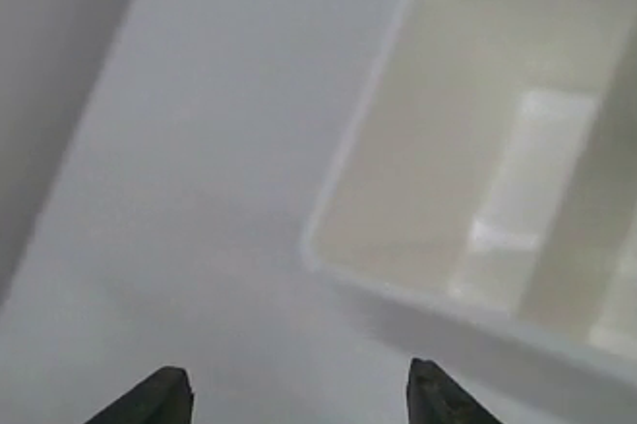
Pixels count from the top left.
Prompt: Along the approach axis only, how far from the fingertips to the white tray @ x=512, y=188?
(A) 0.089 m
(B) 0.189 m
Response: B

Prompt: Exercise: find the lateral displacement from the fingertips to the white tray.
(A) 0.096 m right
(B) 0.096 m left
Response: A

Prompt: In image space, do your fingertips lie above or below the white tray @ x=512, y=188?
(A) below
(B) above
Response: A

